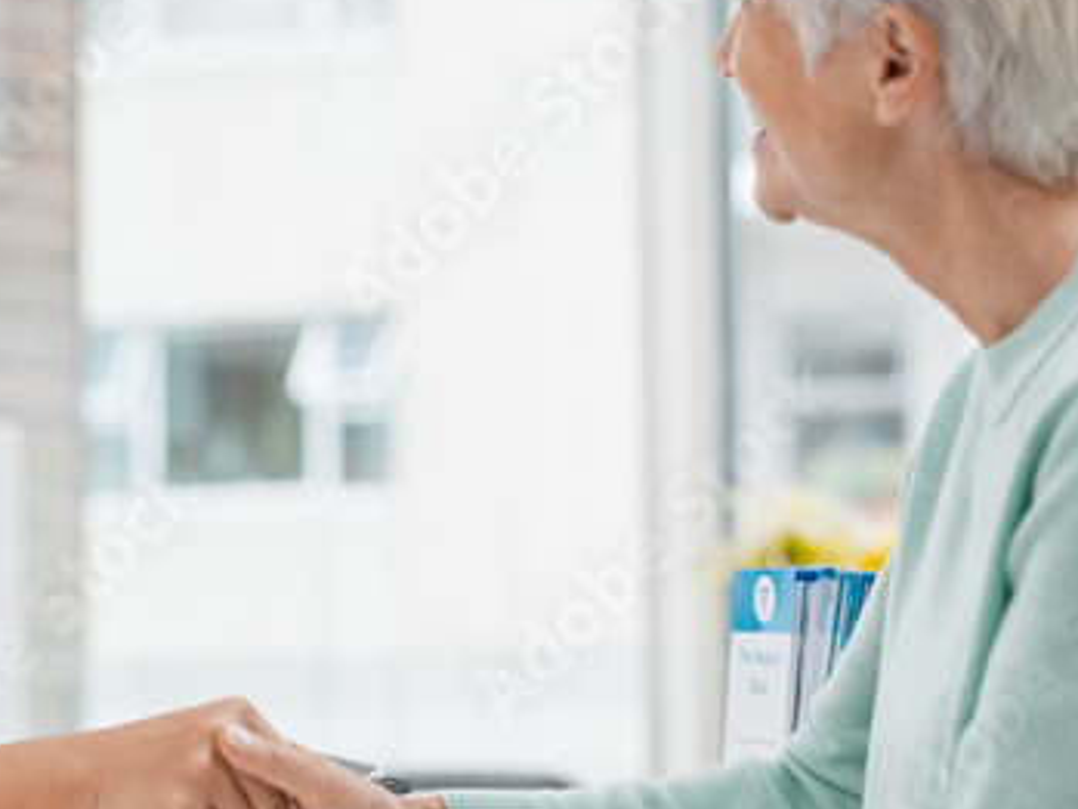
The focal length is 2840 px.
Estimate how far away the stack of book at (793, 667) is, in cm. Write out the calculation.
Edges: (761, 567), (761, 759)
Physical size ≈ 13.5 cm
Size in the image = 759 − 567 = 192 px
Depth = focal length × physical size ÷ size in the image = 2840 × 13.5 ÷ 192 = 199.7 cm
